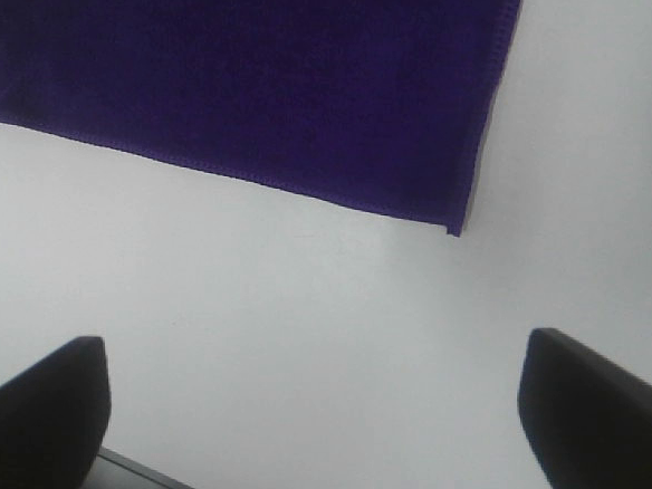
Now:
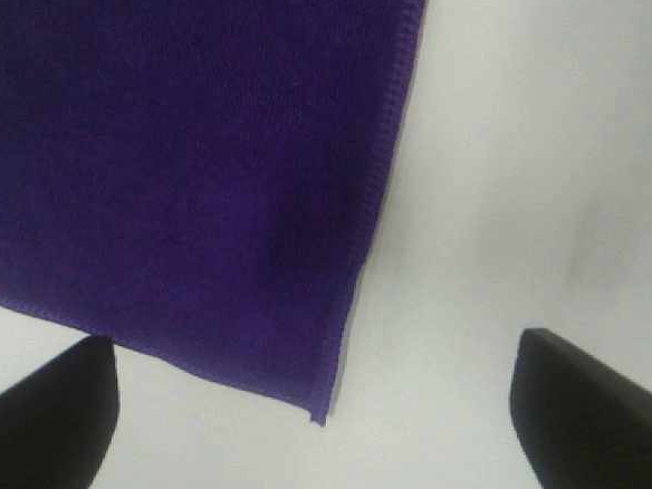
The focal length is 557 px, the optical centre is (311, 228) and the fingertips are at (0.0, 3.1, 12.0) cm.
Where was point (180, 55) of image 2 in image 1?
out of view
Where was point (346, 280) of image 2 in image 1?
[480, 103]
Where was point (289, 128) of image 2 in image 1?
out of view
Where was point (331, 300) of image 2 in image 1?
[466, 122]
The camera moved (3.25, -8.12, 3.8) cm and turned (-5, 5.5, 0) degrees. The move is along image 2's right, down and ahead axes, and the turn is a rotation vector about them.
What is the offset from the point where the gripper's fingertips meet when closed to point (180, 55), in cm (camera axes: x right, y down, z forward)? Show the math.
Same point in image 1: out of view, so can't triangulate
Depth ≈ 16.4 cm
Right of the camera = (x − centre x) × depth / focal length = (180 − 311) × 16.4 / 557 = -3.9 cm
Down from the camera = (y − centre y) × depth / focal length = (55 − 228) × 16.4 / 557 = -5.1 cm
Offset = (right, down, depth) − fingertips = (-3.9, -5.1, 16.4) − (0.0, 3.1, 12.0) = (-3.9, -8.2, 4.4) cm
Would the fingertips close on that exact spot? no
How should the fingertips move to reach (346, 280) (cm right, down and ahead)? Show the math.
Same point in image 1: (480, 103)
Lens distortion: small
Without the rotation = (480, 103) rotated by (5, -5.5, 0) degrees = (426, 54)
Shift in y = 54 − 280 = -226 px
Pixels from centre = 54 − 228 = -174 px
Depth = (focal length × move down − pixels from centre × move ahead) / shift = (557 × (-8.12) − (-174) × 3.8) / (-226) = (-4522.84 − (-661.2)) / (-226) = -3861.64 / (-226) = 17.1 cm
Right of the camera = (x − centre x) × depth / focal length = (346 − 311) × 17.1 / 557 = 1.1 cm
Down from the camera = (y − centre y) × depth / focal length = (280 − 228) × 17.1 / 557 = 1.6 cm
Offset = (right, down, depth) − fingertips = (1.1, 1.6, 17.1) − (0.0, 3.1, 12.0) = (1.1, -1.5, 5.1) cm
Would the fingertips close on that exact spot? no
